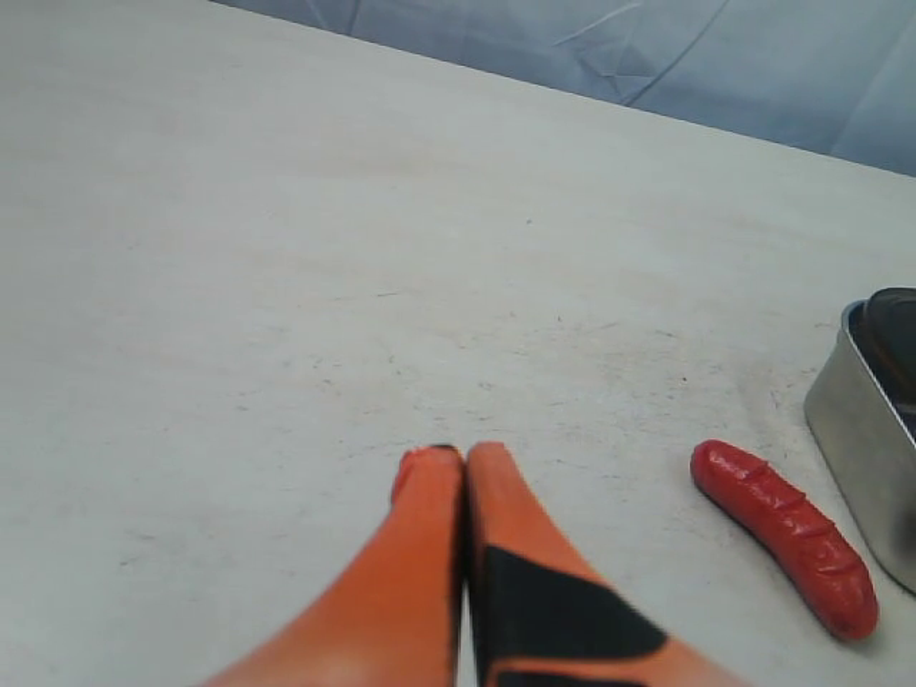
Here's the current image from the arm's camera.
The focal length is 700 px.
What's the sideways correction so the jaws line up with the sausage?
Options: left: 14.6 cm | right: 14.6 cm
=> right: 14.6 cm
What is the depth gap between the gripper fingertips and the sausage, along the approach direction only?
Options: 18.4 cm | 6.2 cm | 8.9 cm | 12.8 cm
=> 12.8 cm
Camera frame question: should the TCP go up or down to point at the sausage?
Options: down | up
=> down
